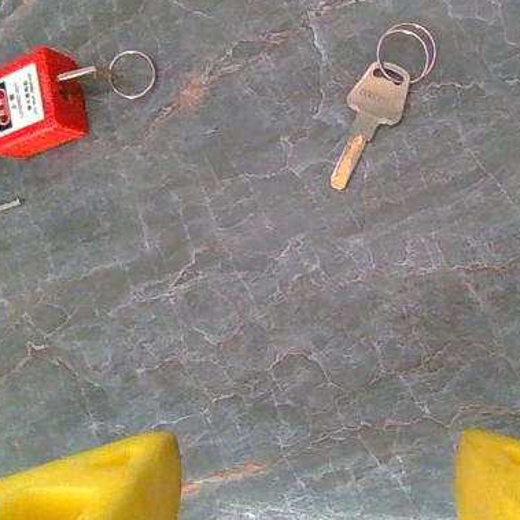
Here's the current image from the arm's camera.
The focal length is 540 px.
If the loose silver key near x=368, y=114 were in the middle of the frame, which direction, left or right, would the camera turn to put the ringed key near x=125, y=73 there instead? Answer: Left.
Which half of the photo should I crop off to remove the loose silver key near x=368, y=114, left or right? Answer: Right.
